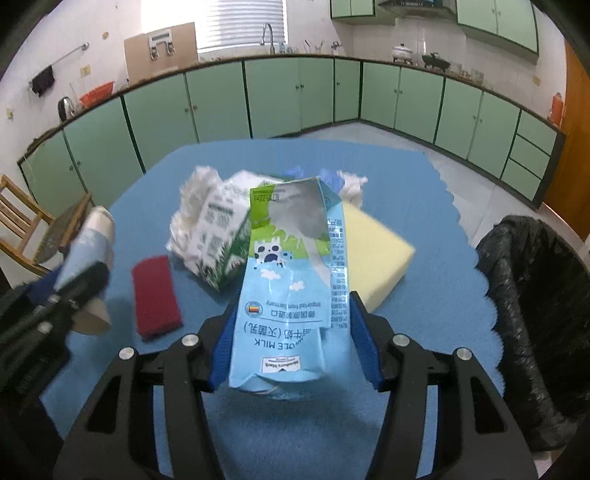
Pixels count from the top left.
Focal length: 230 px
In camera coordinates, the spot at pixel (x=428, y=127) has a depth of 162.1 cm.
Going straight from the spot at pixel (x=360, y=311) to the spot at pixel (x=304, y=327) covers 2.7 cm.
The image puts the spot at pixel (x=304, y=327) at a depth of 9.5 cm.
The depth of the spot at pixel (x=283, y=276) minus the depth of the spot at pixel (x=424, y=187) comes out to -17.4 cm.
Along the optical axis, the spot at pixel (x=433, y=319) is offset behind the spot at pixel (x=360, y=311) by 5.7 cm.
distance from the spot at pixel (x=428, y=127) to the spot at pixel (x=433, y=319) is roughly 213.8 cm
